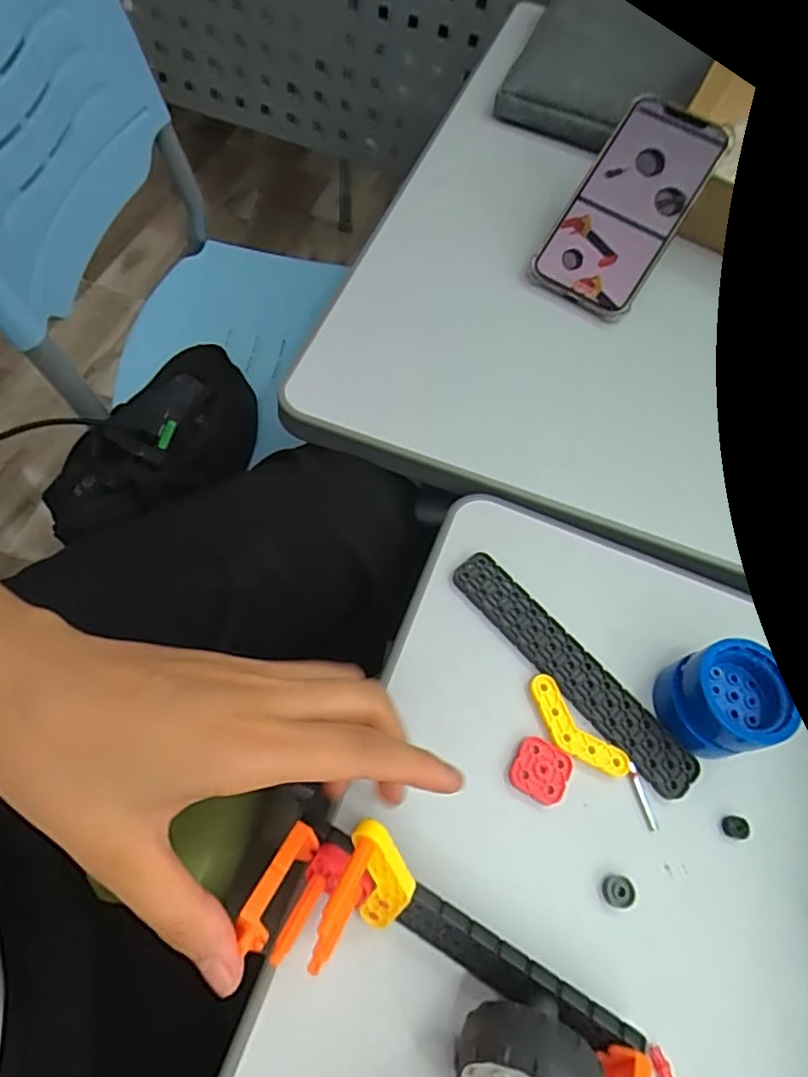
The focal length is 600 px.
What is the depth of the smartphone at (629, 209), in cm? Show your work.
Edge pixels: (687, 111), (569, 300)
Physical size parallel to the image plane ≈ 17.0 cm
Apparent size = √((687 - 569)² + (300 - 111)²) = 223 px
Depth = focal length · physical size / apparent size = 600 · 17.0 / 223 = 45.7 cm
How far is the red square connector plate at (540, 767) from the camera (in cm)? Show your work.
Edge pixels: (512, 757), (567, 785)
Physical size parallel to the image plane ≈ 2.9 cm
Apparent size = √((567 - 512)² + (785 - 757)²) = 62 px
Depth = focal length · physical size / apparent size = 600 · 2.9 / 62 = 28.1 cm
